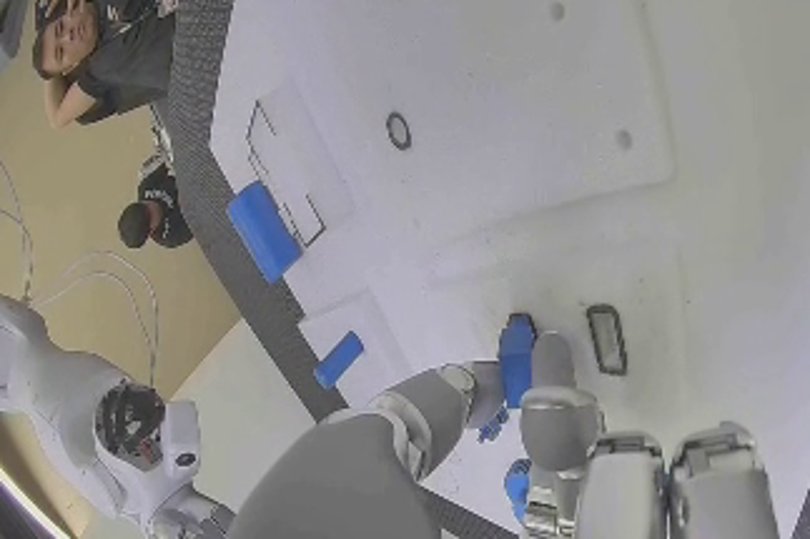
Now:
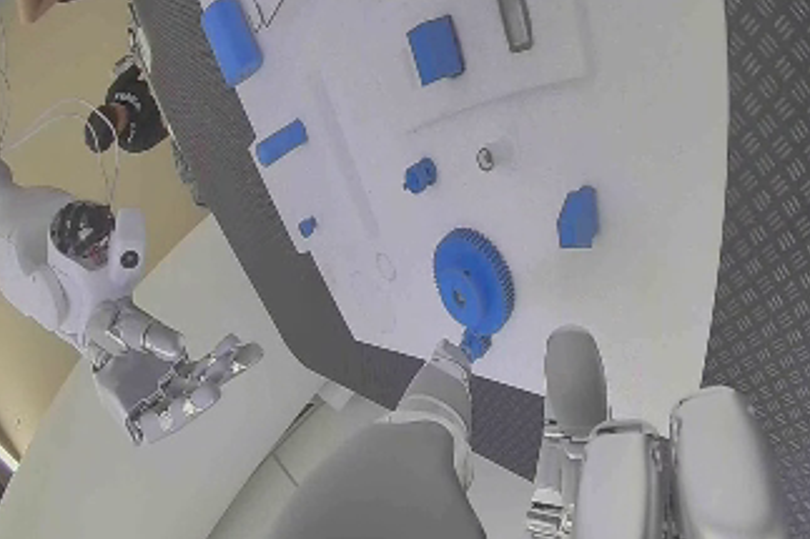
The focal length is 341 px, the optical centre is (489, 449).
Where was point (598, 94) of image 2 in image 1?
[691, 418]
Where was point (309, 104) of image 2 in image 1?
[362, 318]
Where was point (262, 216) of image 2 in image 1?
[311, 364]
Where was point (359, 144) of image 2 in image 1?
[421, 364]
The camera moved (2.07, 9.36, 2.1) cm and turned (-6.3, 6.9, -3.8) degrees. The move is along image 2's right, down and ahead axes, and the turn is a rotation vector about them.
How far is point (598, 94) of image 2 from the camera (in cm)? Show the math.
In image 1: (691, 418)
Lens distortion: too large to triangulate
Depth by eye ≈ 10.2 cm
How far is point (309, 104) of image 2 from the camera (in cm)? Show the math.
In image 1: (362, 318)
Lens distortion: too large to triangulate
Depth by eye ≈ 17.0 cm
